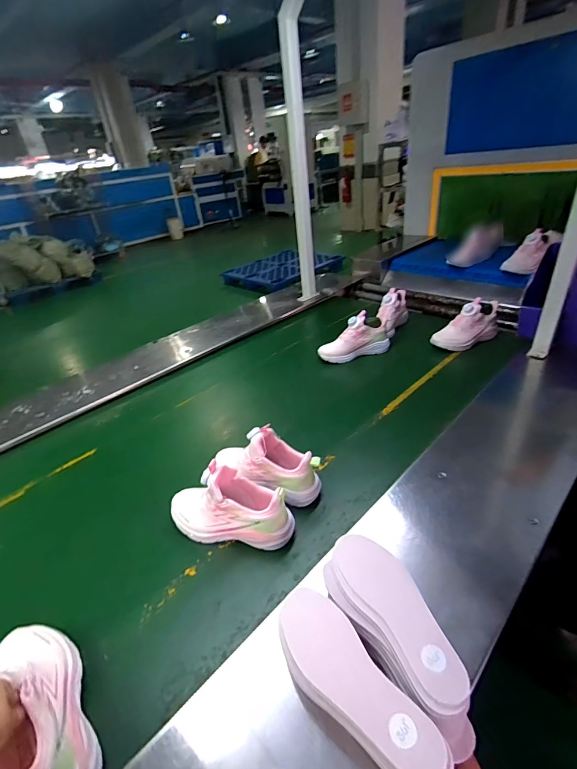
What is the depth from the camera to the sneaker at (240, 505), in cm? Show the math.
Opposite edges: (170, 511), (291, 512)
True span across the line of sight: about 21.2 cm
Span in the image = sqrt((291 - 170)^2 + (512 - 511)^2) = 121 px
Focal length: about 370 px
Depth = focal length * true span / span in the image = 370 * 21.2 / 121 = 64.8 cm
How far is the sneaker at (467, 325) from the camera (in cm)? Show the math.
Opposite edges: (429, 341), (497, 306)
True span across the line of sight: about 22.8 cm
Span in the image = sqrt((497 - 429)^2 + (341 - 306)^2) = 76 px
Depth = focal length * true span / span in the image = 370 * 22.8 / 76 = 111.0 cm
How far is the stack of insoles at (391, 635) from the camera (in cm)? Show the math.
Opposite edges: (336, 542), (475, 743)
True span across the line of sight: about 30.1 cm
Span in the image = sqrt((475 - 336)^2 + (743 - 542)^2) = 244 px
Depth = focal length * true span / span in the image = 370 * 30.1 / 244 = 45.6 cm
